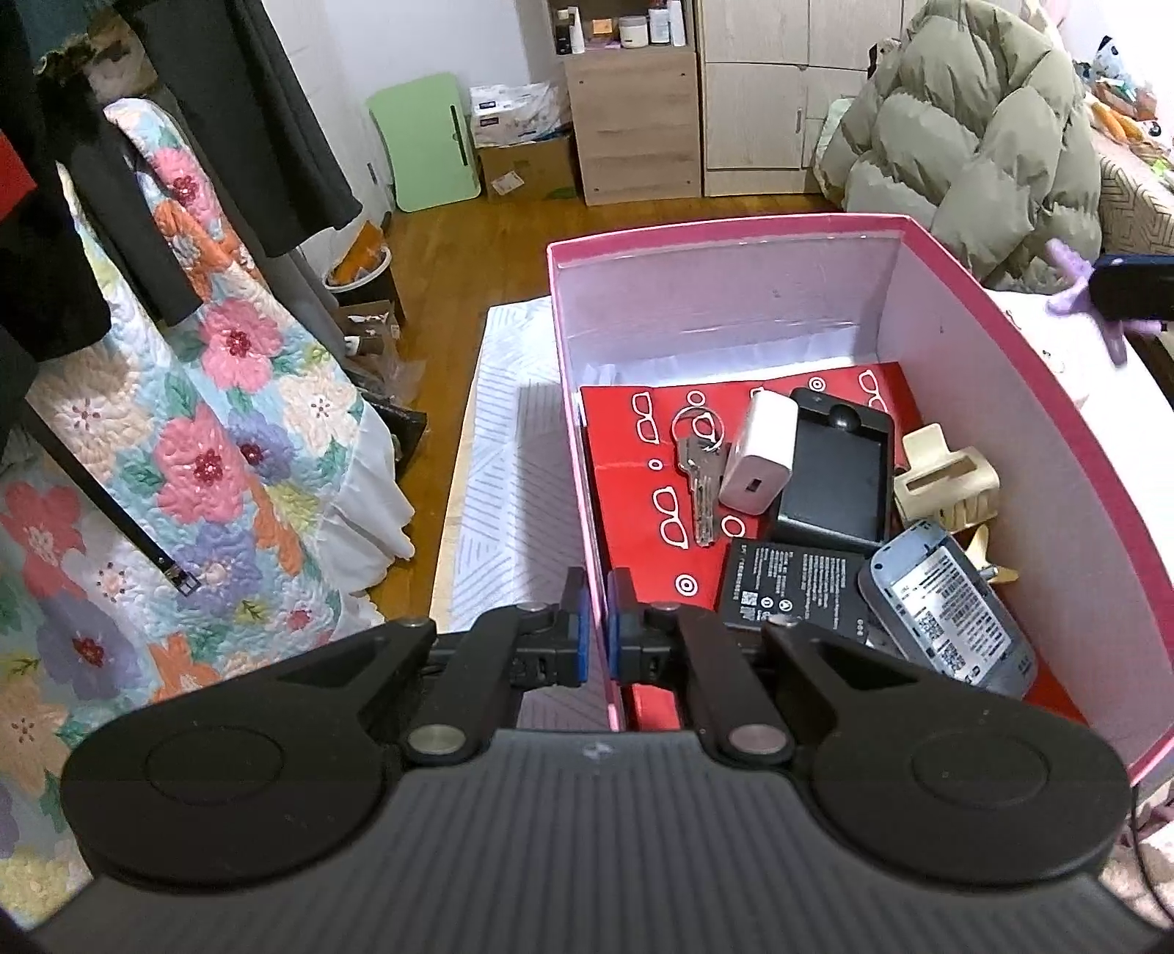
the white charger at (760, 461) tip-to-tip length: 6 cm
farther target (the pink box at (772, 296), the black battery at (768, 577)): The pink box
